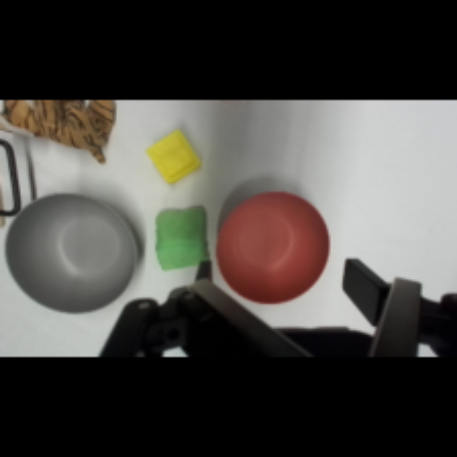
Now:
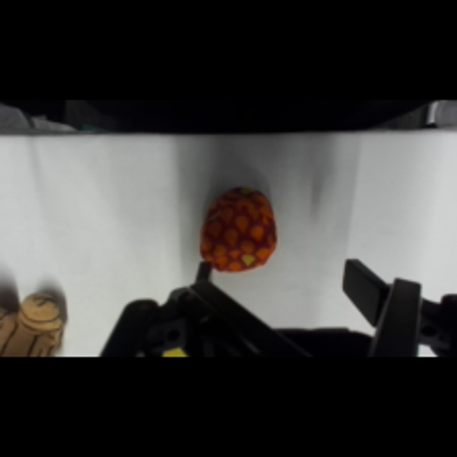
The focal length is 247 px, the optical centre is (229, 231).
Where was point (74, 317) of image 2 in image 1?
[119, 120]
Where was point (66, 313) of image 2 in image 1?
[114, 116]
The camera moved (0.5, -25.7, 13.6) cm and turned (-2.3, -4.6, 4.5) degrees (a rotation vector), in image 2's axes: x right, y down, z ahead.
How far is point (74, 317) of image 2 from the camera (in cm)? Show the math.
In image 1: (119, 120)
Lens distortion: small
Without the rotation = (119, 120) rotated by (2.3, 4.6, -4.5) degrees = (132, 120)
Shift in y = 120 - 317 = -197 px
Pixels from centre = 120 - 231 = -111 px
Depth = (focal length · move down - pixels from centre · move ahead) / shift = (247 · (-25.7) - (-111) · 13.6) / (-197) = (-6347.9 - (-1509.6)) / (-197) = -4838.3 / (-197) = 24.6 cm
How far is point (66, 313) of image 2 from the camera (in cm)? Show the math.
In image 1: (114, 116)
Lens distortion: small
Without the rotation = (114, 116) rotated by (2.3, 4.6, -4.5) degrees = (127, 117)
Shift in y = 117 - 313 = -196 px
Pixels from centre = 117 - 231 = -114 px
Depth = (focal length · move down - pixels from centre · move ahead) / shift = (247 · (-25.7) - (-114) · 13.6) / (-196) = (-6347.9 - (-1550.4)) / (-196) = -4797.5 / (-196) = 24.5 cm
